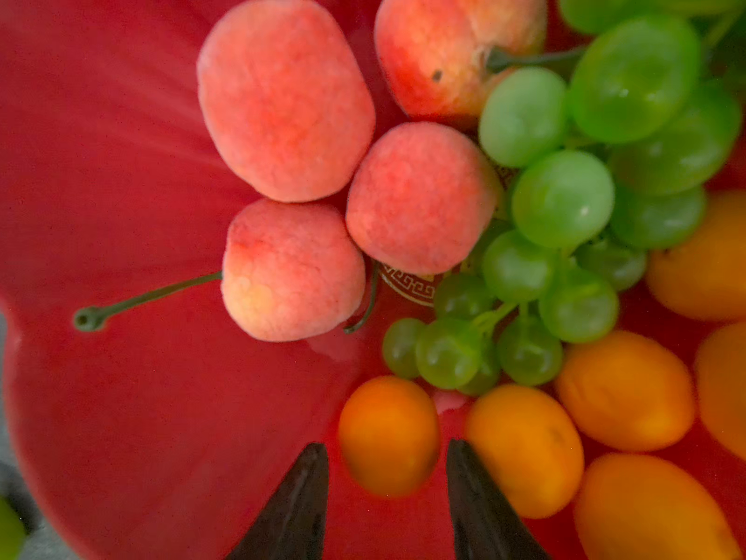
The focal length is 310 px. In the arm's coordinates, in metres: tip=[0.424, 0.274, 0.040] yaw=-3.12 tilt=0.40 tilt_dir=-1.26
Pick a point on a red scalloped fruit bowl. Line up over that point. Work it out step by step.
Red scalloped fruit bowl: at (93, 194)
Spot straight below the gripper: (389, 458)
Error right in the image ≈ -0.086 m
Error up in the image ≈ 0.074 m
Image right, in the arm's axes = (cos(yaw), sin(yaw)) = (cos(-3.12), sin(-3.12)) = (-1.000, -0.022)
Image up, in the arm's axes = (-sin(yaw), cos(yaw)) = (0.022, -1.000)
Move = error right × image right + error up × image up = -0.086 × (-1.000, -0.022) + 0.074 × (0.022, -1.000) = (0.088, -0.072) m
Target = tip + move = (0.424, 0.274) + (0.088, -0.072) = (0.512, 0.202) m
Length of the move = √(0.088² + (-0.072)²) = 0.114 m
Lined up before moving (within 0.02 m)? 0.114 ≥ 0.02, so no
